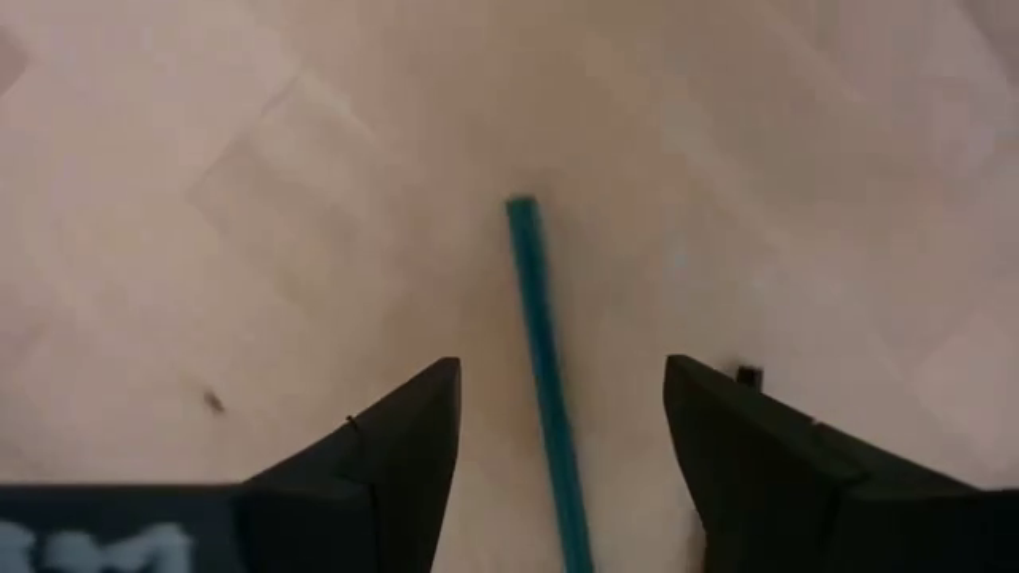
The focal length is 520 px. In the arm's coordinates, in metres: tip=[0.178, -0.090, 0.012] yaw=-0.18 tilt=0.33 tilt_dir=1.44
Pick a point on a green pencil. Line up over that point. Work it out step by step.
Green pencil: pixel (530, 287)
Where the gripper would land: (554, 359)
Error right in the image: about -0.006 m
Error up in the image: about 0.018 m
Image right, in the arm's axes = (cos(yaw), sin(yaw)) = (cos(-0.18), sin(-0.18)) = (0.984, -0.179)
Image up, in the arm's axes = (-sin(yaw), cos(yaw)) = (0.179, 0.984)
Move = error right * image right + error up * image up = -0.006 * (0.984, -0.179) + 0.018 * (0.179, 0.984) = (-0.003, 0.019) m
Goal = tip + move = (0.178, -0.090) + (-0.003, 0.019) = (0.175, -0.071) m
Distance to move = sqrt((-0.003)^2 + 0.019^2) = 0.019 m
Lined up before the move (within 0.02 m)? 0.019 < 0.02, so yes
